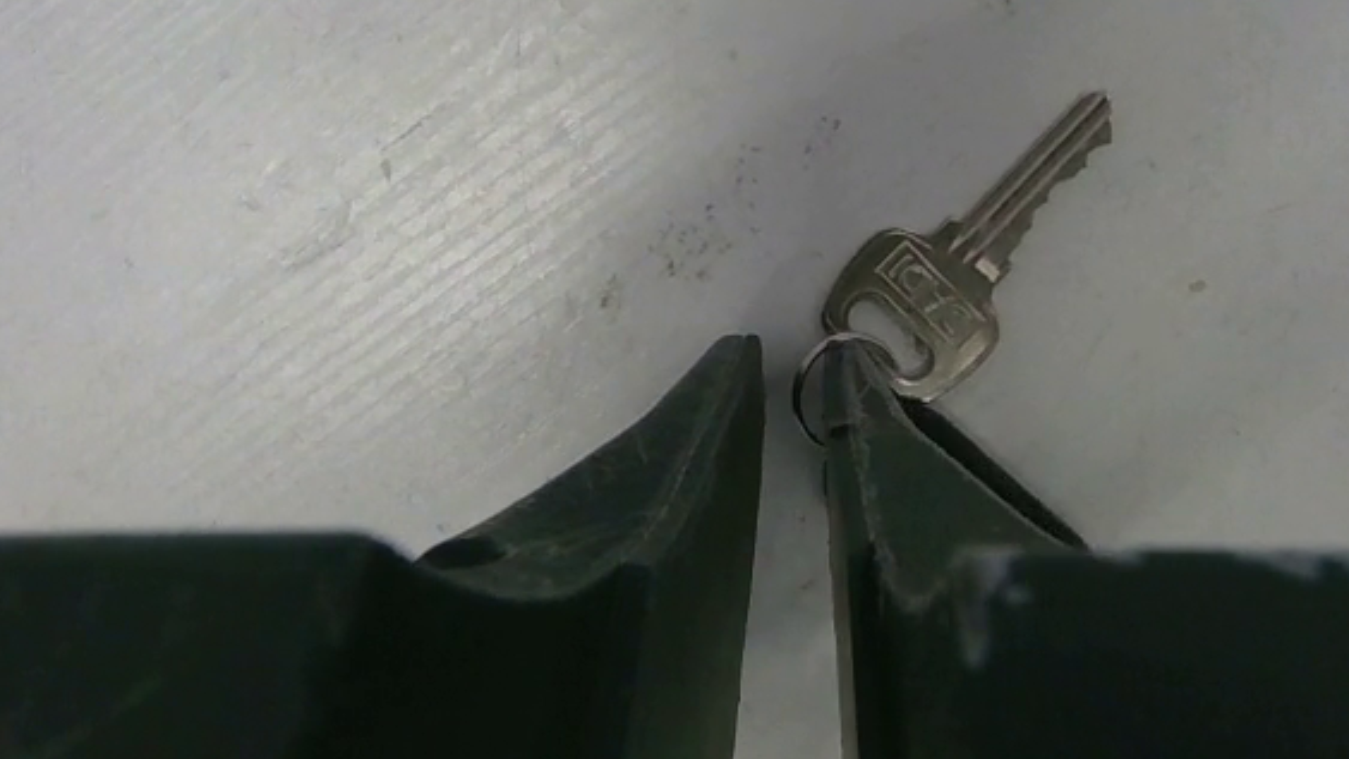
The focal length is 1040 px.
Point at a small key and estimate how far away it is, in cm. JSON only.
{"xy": [928, 276], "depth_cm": 15.1}
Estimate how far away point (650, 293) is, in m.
0.15
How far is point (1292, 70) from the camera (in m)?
0.15
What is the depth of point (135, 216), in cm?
13.9
